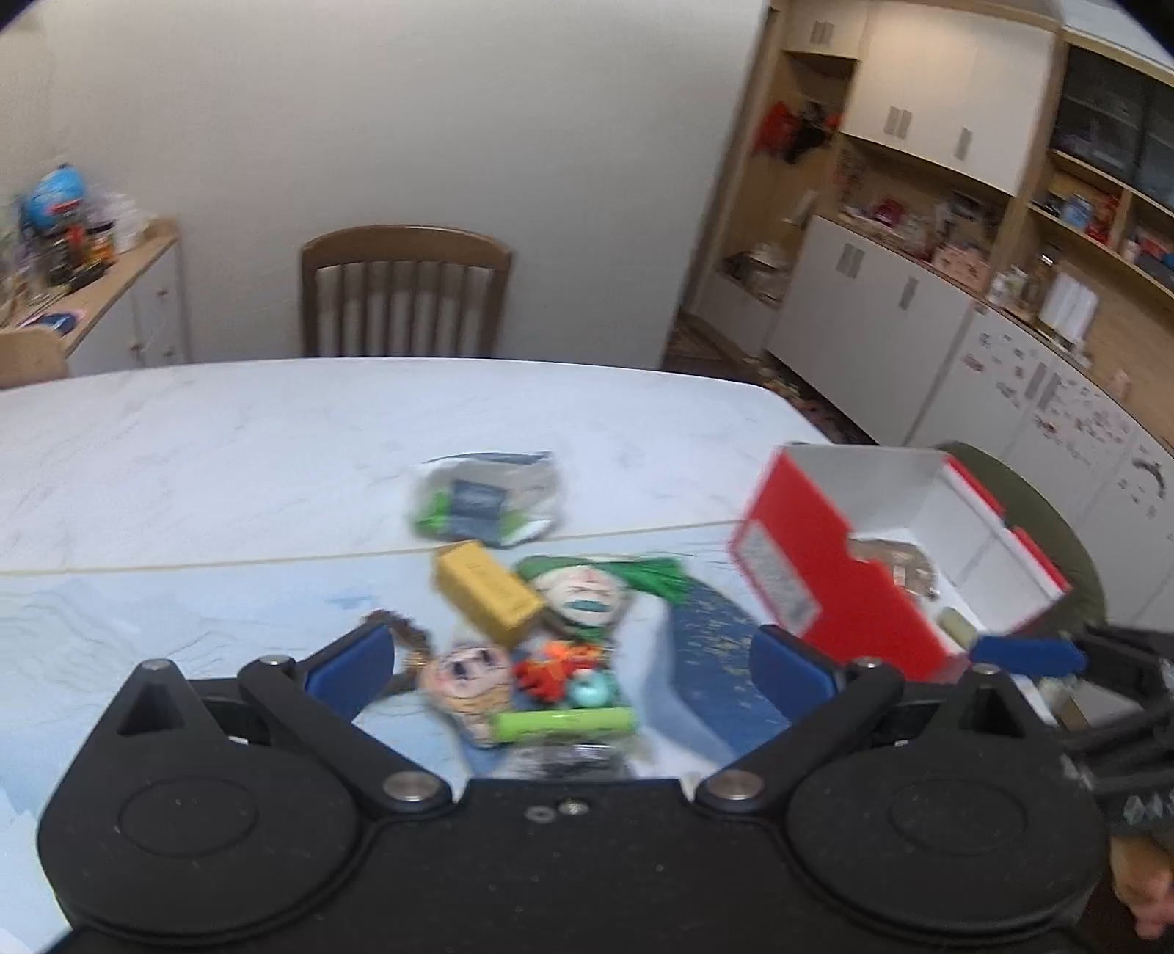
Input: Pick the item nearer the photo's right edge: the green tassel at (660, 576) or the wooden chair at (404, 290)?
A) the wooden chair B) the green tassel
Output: B) the green tassel
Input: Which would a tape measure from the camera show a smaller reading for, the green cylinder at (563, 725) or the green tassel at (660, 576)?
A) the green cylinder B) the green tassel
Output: A) the green cylinder
